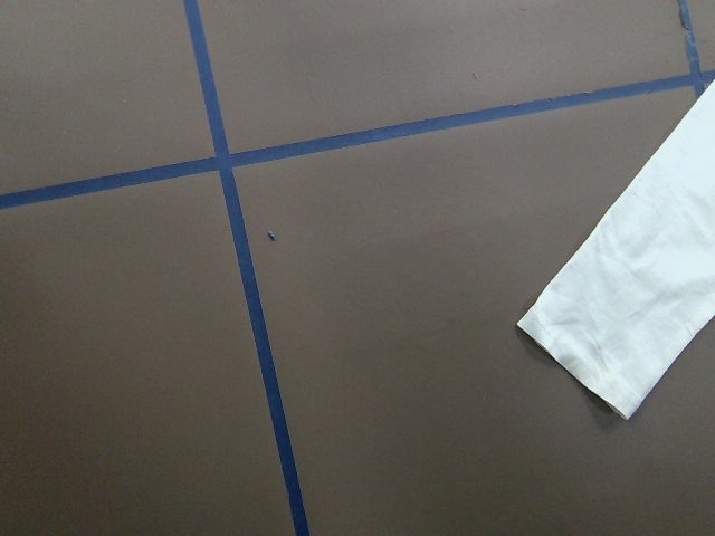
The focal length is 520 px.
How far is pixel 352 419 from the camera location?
15.34 inches

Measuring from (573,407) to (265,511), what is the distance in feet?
0.821

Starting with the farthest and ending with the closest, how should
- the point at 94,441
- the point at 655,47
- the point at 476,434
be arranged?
the point at 655,47
the point at 476,434
the point at 94,441

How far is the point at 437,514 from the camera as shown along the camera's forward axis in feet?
1.295

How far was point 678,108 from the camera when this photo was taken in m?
0.434

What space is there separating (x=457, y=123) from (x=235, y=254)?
0.200 metres

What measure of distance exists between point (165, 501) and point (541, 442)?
28.5 centimetres

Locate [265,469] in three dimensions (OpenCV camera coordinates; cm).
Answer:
(-6.8, 14.5, 38.0)

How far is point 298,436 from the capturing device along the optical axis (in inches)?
15.12

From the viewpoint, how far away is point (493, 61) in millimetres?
414

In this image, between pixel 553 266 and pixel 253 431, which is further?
pixel 553 266

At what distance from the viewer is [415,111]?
1.328ft

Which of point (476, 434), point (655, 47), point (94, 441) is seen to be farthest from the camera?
point (655, 47)

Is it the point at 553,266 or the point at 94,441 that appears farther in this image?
the point at 553,266

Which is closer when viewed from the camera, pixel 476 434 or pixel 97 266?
pixel 97 266

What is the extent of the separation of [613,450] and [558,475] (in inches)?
2.00

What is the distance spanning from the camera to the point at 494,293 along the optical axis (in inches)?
16.05

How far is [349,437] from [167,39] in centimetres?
32.4

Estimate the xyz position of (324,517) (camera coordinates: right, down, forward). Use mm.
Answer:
(-25, 182, 384)

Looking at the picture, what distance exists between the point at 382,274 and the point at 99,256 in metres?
0.205

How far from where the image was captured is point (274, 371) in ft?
1.259

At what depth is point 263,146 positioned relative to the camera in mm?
389

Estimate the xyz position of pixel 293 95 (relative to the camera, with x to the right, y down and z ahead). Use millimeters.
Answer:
(-49, -133, 393)
